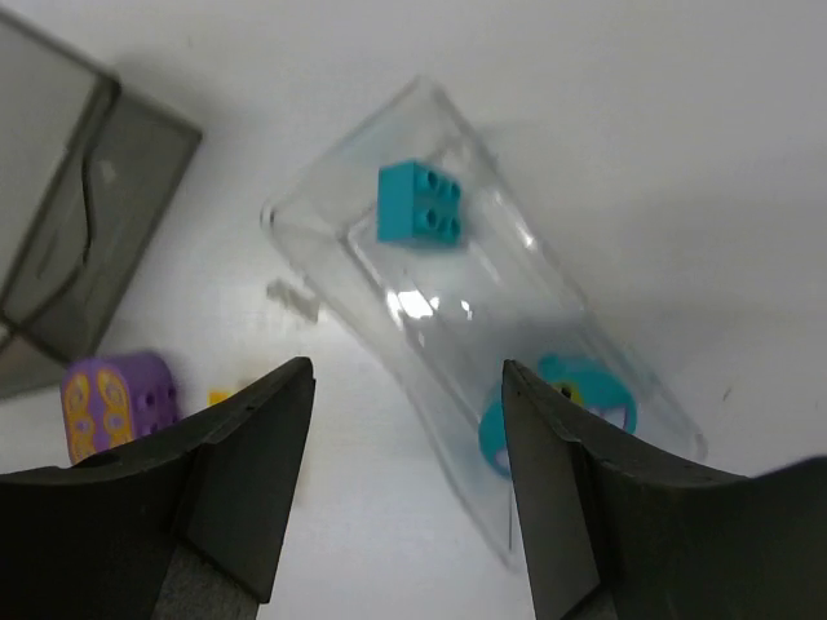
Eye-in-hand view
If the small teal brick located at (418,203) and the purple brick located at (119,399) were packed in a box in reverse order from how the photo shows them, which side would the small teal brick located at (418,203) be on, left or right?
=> Left.
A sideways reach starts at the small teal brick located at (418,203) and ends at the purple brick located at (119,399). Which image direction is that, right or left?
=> Left.
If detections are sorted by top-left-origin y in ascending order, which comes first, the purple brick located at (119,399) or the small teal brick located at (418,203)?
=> The small teal brick.
